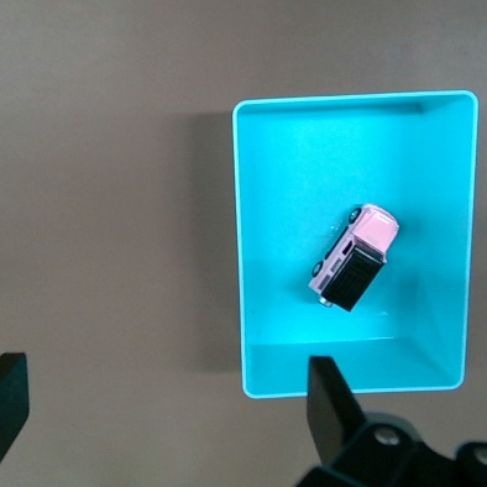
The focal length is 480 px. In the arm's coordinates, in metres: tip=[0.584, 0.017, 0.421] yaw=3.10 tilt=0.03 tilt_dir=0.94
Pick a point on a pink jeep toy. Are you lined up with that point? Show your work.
Pink jeep toy: pixel (354, 261)
Spot straight below the gripper: (198, 190)
Gap right in the picture ≈ 0.176 m
Gap up in the picture ≈ -0.074 m
Picture right, in the arm's axes = (cos(yaw), sin(yaw)) = (cos(3.10), sin(3.10)) = (-0.999, 0.042)
Picture up, in the arm's axes = (-sin(yaw), cos(yaw)) = (-0.042, -0.999)
Move = gap right * picture right + gap up * picture up = 0.176 * (-0.999, 0.042) + (-0.074) * (-0.042, -0.999) = (-0.173, 0.081) m
New position = tip + move = (0.584, 0.017) + (-0.173, 0.081) = (0.411, 0.098) m
Distance to move = sqrt((-0.173)^2 + 0.081^2) = 0.191 m
Lined up (within 0.02 m)? 0.191 >= 0.02, so no
